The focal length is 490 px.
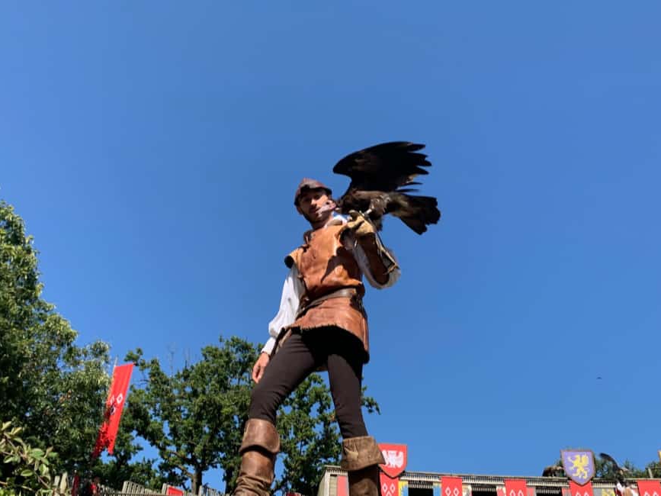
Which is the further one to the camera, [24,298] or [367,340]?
[24,298]

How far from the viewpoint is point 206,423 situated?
25694mm

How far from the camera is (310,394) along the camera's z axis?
25.7 metres

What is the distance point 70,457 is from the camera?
17259mm

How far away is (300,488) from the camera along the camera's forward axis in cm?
2345

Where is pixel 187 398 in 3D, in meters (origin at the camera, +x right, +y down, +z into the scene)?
(-7.71, 8.15, 26.62)

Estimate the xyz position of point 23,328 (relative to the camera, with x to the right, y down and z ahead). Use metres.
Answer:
(-9.32, 2.44, 14.93)

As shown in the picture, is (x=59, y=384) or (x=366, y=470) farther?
(x=59, y=384)

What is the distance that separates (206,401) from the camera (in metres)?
25.8

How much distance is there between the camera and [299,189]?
123 inches

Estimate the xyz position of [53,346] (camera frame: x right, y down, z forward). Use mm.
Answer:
(-9199, 3258, 16353)

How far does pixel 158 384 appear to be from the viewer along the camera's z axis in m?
26.8

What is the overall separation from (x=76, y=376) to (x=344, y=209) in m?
15.9

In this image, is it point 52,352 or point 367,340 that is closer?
point 367,340

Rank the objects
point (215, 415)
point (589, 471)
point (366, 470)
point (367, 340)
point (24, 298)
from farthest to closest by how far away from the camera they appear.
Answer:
point (215, 415), point (589, 471), point (24, 298), point (367, 340), point (366, 470)

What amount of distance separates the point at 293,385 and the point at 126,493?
11733mm

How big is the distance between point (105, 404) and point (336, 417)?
58.3 ft

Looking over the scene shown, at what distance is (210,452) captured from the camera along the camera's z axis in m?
25.1

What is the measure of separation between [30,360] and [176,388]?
42.0 ft

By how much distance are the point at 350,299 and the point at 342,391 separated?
487mm

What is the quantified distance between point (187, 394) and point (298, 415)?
21.6ft

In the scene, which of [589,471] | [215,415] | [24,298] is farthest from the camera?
[215,415]

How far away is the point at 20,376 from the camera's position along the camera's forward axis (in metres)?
14.2
